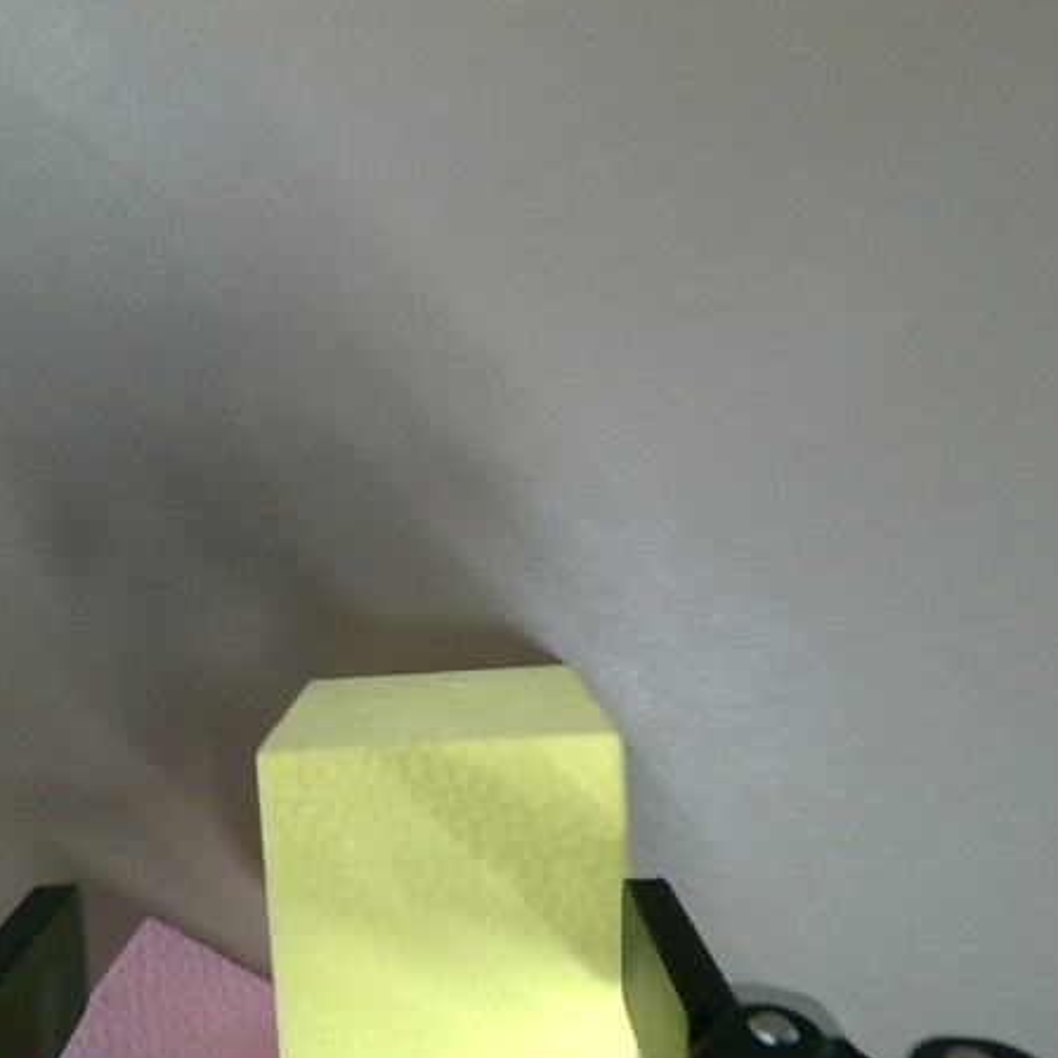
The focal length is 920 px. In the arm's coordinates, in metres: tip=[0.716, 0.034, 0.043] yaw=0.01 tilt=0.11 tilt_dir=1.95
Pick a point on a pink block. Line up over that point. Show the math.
Pink block: at (171, 1047)
Spot straight below the gripper: (356, 893)
Gap right in the picture ≈ -0.042 m
Gap up in the picture ≈ -0.043 m
Picture right, in the arm's axes = (cos(yaw), sin(yaw)) = (cos(0.01), sin(0.01)) = (1.000, 0.010)
Picture up, in the arm's axes = (-sin(yaw), cos(yaw)) = (-0.010, 1.000)
Move = gap right × picture right + gap up × picture up = -0.042 × (1.000, 0.010) + (-0.043) × (-0.010, 1.000) = (-0.042, -0.043) m
Goal = tip + move = (0.716, 0.034) + (-0.042, -0.043) = (0.674, -0.009) m
Distance to move = √((-0.042)² + (-0.043)²) = 0.060 m
Already lined up (within 0.02 m)? 0.060 ≥ 0.02, so no
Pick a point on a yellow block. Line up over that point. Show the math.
Yellow block: at (445, 811)
Spot straight below the gripper: (356, 893)
Gap right in the picture ≈ 0.016 m
Gap up in the picture ≈ 0.020 m
Picture right, in the arm's axes = (cos(yaw), sin(yaw)) = (cos(0.01), sin(0.01)) = (1.000, 0.010)
Picture up, in the arm's axes = (-sin(yaw), cos(yaw)) = (-0.010, 1.000)
Move = gap right × picture right + gap up × picture up = 0.016 × (1.000, 0.010) + 0.020 × (-0.010, 1.000) = (0.016, 0.020) m
Goal = tip + move = (0.716, 0.034) + (0.016, 0.020) = (0.732, 0.054) m
Distance to move = √(0.016² + 0.020²) = 0.026 m
Already lined up (within 0.02 m)? 0.026 ≥ 0.02, so no
